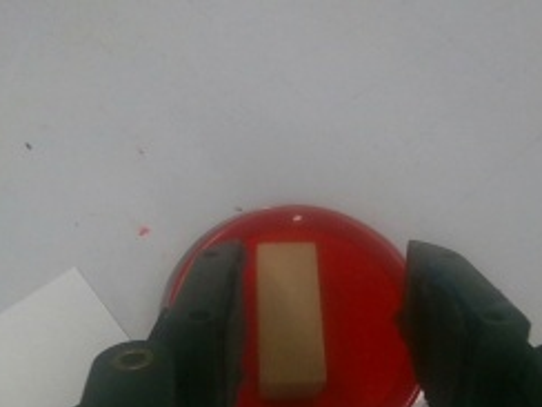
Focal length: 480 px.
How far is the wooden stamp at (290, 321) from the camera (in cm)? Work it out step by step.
Real size ≈ 3.9 cm
Opposite edges: (287, 242), (293, 398)
Apparent size = √((293 - 287)² + (398 - 242)²) = 156 px
Depth = focal length · real size / apparent size = 480 · 3.9 / 156 = 12.0 cm
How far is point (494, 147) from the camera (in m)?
0.190
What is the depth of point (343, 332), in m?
0.137
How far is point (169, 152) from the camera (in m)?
0.177
